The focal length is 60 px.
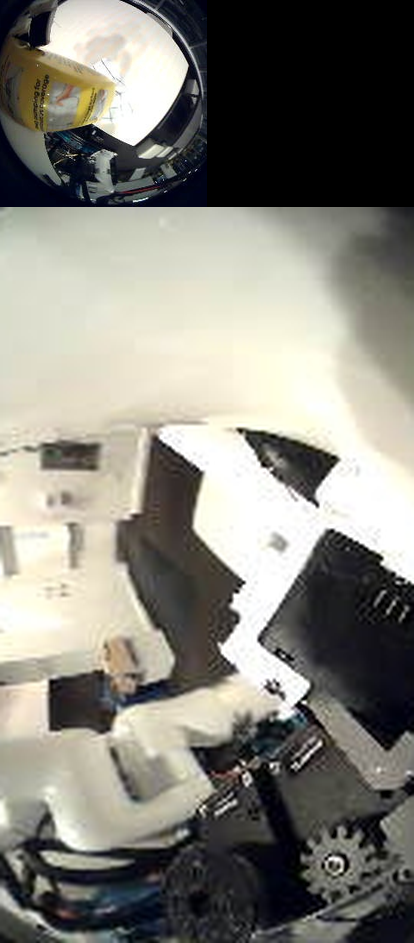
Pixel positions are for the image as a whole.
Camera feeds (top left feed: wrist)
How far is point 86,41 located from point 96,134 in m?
0.673

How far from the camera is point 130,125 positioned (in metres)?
0.416

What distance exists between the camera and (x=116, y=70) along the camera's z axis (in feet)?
1.056

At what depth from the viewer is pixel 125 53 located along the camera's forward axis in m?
0.289

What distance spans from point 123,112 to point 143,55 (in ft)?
1.236

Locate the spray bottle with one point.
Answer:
[48, 90]

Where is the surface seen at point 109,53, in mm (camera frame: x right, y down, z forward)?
(24, -286, 300)

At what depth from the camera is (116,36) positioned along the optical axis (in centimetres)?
26.0

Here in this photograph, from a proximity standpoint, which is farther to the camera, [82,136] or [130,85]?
[82,136]

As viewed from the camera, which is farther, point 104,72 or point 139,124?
point 139,124

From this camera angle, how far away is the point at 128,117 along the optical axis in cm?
39.8

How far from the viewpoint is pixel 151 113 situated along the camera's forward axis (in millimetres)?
378

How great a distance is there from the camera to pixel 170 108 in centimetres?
98.0

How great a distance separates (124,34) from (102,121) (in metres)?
0.590

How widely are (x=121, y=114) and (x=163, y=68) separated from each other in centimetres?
42.4

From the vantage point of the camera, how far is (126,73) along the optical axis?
32.3 cm

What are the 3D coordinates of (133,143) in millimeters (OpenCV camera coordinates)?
(217, 334, 461)

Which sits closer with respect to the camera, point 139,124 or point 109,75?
point 109,75
